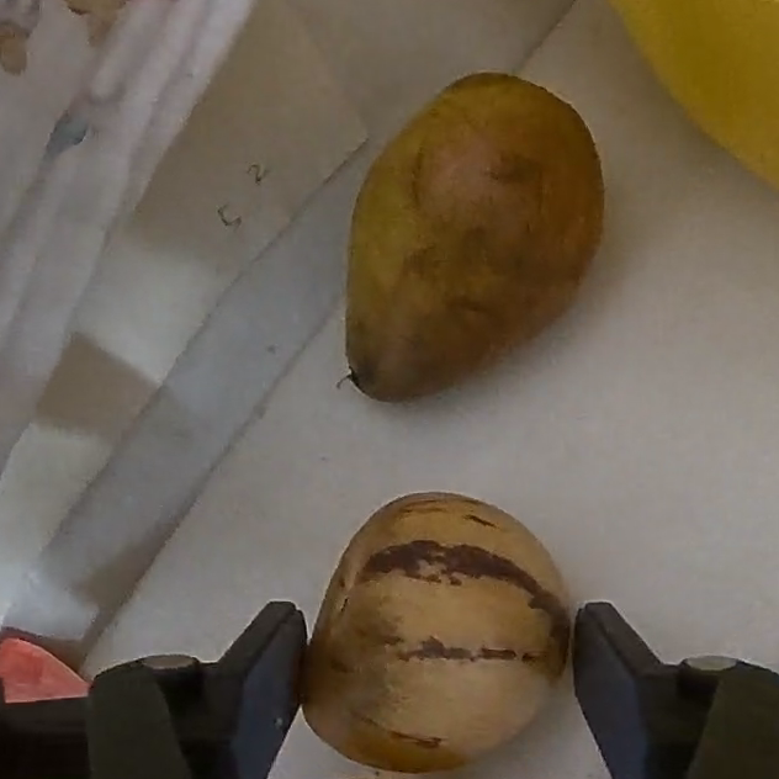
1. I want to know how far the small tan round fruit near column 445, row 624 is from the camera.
12.6 centimetres or so.
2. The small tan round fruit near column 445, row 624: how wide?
Roughly 3.7 centimetres.
